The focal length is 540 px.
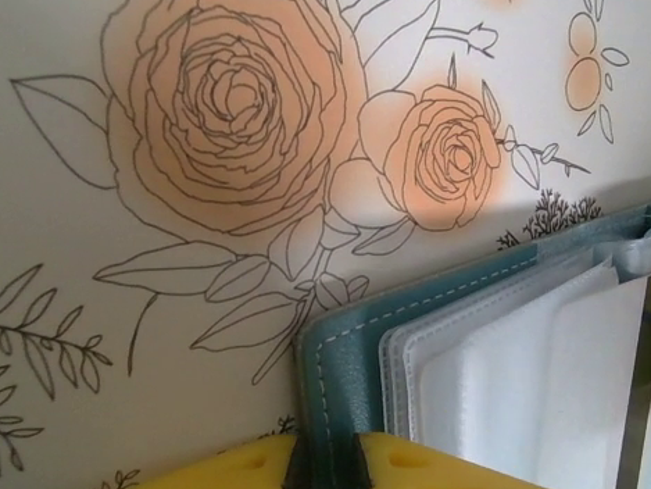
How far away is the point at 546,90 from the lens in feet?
0.367

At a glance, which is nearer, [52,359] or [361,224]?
[52,359]

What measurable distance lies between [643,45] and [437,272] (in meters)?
0.079

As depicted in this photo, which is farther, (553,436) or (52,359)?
(553,436)

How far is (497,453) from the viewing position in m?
0.108

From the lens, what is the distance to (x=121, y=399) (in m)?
0.074

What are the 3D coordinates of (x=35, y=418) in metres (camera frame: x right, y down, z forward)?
(-0.038, 0.023, 0.069)

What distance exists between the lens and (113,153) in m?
0.069

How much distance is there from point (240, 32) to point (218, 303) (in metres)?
0.039

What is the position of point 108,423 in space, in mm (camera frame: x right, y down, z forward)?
(-30, 25, 74)

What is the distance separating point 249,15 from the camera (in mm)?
75

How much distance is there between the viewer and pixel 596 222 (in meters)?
0.123

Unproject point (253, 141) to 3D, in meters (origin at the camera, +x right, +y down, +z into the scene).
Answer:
(-0.010, -0.015, 0.079)

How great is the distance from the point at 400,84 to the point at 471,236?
0.112 feet

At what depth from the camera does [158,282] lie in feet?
0.245

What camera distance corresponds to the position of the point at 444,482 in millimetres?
70

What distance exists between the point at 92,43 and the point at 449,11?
60 millimetres

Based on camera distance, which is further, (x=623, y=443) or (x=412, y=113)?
(x=623, y=443)

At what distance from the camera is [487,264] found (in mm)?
105

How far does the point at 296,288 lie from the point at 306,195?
15mm

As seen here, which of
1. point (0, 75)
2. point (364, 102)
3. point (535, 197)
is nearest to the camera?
point (0, 75)

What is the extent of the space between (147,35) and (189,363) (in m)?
0.045

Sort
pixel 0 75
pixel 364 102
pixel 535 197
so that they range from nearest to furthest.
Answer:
pixel 0 75
pixel 364 102
pixel 535 197
